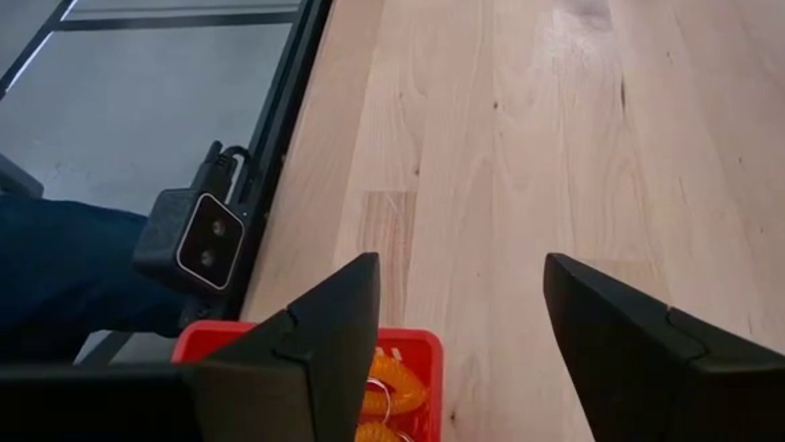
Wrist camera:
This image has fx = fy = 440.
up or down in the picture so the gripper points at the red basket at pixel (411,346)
Down.

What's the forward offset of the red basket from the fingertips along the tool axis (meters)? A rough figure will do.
~0.05 m.

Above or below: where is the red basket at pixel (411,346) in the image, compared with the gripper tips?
Below.

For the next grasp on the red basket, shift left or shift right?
Left.

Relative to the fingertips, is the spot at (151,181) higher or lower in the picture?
Higher.

